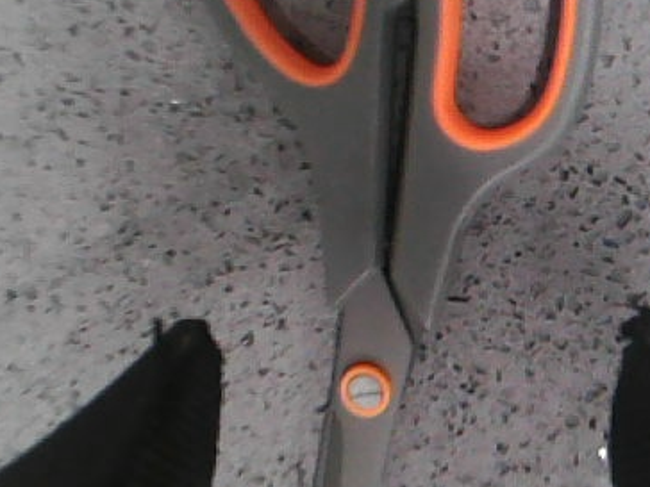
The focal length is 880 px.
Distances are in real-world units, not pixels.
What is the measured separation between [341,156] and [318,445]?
0.221ft

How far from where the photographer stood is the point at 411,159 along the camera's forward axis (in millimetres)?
164

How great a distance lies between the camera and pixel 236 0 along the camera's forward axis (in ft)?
0.55

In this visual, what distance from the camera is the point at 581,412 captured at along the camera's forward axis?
17.9 centimetres

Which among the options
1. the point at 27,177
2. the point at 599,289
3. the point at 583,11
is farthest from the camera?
the point at 27,177

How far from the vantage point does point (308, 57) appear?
0.18 metres

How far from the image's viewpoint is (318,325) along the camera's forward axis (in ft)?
0.63

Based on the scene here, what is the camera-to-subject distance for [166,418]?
97mm

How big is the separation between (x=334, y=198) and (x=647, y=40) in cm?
6.6

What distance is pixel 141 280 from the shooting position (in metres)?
0.20

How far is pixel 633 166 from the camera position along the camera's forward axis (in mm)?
162

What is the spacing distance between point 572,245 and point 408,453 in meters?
0.06

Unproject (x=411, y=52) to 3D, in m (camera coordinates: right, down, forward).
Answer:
(0.016, -0.036, 0.164)

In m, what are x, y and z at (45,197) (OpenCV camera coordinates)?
(-0.060, -0.011, 0.200)

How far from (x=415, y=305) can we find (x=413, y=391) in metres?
0.02

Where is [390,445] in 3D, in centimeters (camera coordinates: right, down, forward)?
(1.4, 4.1, 18.7)

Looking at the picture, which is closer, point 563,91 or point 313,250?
point 563,91

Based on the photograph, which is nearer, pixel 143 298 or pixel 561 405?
pixel 561 405

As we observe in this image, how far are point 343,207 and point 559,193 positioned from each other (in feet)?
0.14

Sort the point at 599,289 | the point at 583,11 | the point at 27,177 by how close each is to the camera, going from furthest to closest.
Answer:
the point at 27,177 → the point at 599,289 → the point at 583,11

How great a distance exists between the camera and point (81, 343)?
208 millimetres

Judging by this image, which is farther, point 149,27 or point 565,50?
point 149,27

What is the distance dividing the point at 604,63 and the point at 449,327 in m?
0.06
